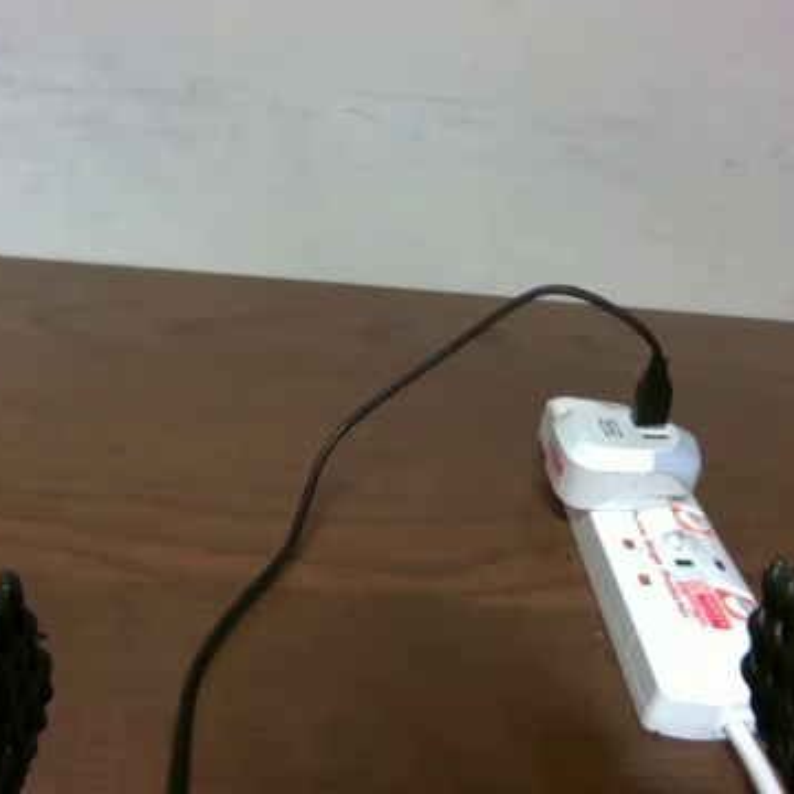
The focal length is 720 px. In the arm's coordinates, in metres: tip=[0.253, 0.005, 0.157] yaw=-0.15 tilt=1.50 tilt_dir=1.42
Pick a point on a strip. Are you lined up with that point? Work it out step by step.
Strip: pixel (671, 601)
Where the gripper would land if lowered straight down: below the picture
Error right in the picture ~ 0.131 m
Error up in the picture ~ 0.158 m
Picture right, in the arm's axes = (cos(yaw), sin(yaw)) = (cos(-0.15), sin(-0.15)) = (0.989, -0.149)
Picture up, in the arm's axes = (-sin(yaw), cos(yaw)) = (0.149, 0.989)
Move = error right * picture right + error up * picture up = 0.131 * (0.989, -0.149) + 0.158 * (0.149, 0.989) = (0.153, 0.137) m
New position = tip + move = (0.253, 0.005) + (0.153, 0.137) = (0.406, 0.142) m
Distance to move = sqrt(0.153**2 + 0.137**2) = 0.205 m
Lined up (within 0.02 m)? 0.205 >= 0.02, so no
